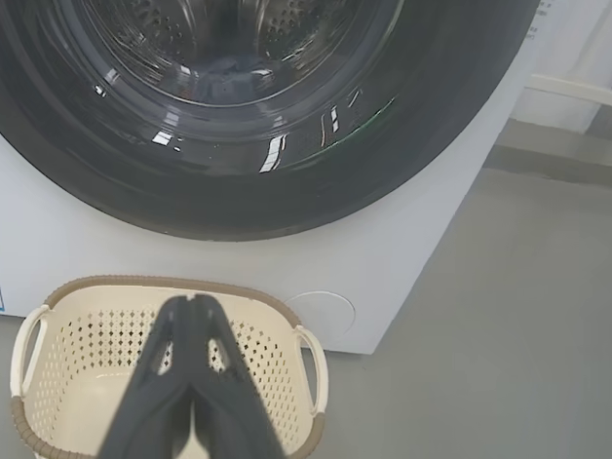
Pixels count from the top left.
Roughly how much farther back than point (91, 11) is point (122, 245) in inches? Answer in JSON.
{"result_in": 4.6}

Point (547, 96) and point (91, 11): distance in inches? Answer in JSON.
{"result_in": 54.5}

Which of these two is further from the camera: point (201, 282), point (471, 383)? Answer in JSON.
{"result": "point (471, 383)"}

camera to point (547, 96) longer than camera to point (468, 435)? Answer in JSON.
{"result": true}

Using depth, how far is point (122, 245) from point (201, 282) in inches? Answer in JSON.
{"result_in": 3.9}

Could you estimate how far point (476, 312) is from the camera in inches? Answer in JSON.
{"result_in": 33.2}

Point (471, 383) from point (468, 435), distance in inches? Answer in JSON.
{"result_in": 3.5}

